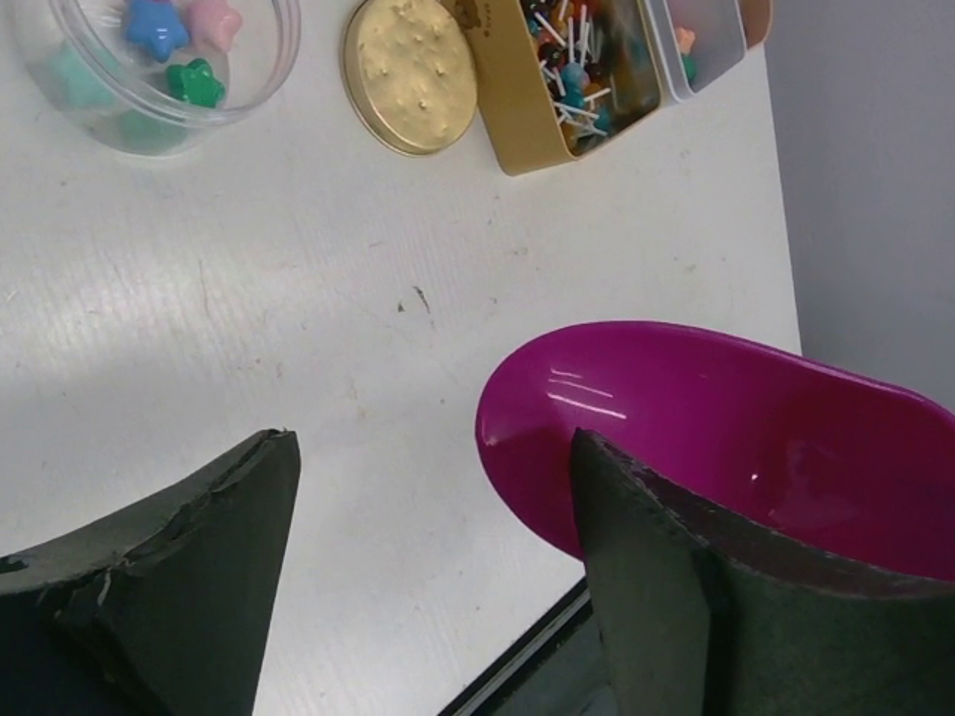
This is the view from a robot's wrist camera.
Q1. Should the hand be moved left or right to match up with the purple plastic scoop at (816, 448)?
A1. For the purple plastic scoop at (816, 448), it's right.

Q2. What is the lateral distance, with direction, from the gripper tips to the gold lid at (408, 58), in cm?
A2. 1.5 cm left, approximately.

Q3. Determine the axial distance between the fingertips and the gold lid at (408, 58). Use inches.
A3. Something like 9.9 in.

